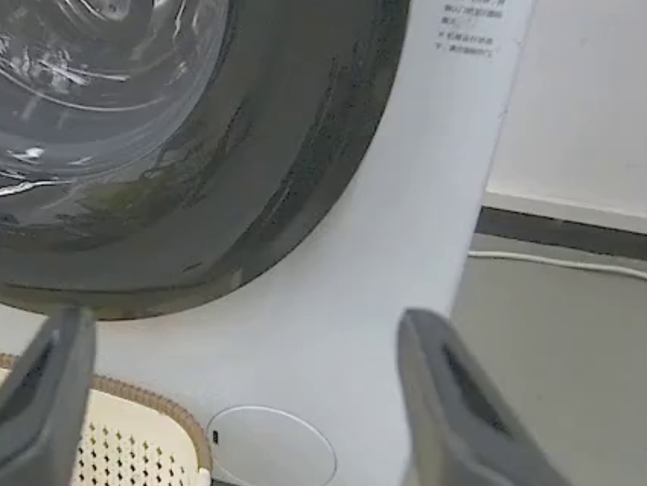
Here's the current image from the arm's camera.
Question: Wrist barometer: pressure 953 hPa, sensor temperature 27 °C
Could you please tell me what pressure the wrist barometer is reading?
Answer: 953 hPa

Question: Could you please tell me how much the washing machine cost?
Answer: I'm sorry, but the photo can't show how much the washing machine cost.

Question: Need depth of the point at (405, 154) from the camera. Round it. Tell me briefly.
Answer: The depth is 45 cm.

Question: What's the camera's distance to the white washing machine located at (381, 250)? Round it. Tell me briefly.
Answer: I'd estimate 49 cm.

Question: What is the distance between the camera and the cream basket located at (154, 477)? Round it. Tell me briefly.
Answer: Estimated at 61 cm.

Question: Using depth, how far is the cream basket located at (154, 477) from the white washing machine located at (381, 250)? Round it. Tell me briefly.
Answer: roughly 29 cm

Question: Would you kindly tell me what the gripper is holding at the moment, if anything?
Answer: Nothing, it's empty

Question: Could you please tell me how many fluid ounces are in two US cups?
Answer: 16 US fluid ounces

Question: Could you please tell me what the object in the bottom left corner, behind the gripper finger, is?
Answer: A cream basket with a brown rim

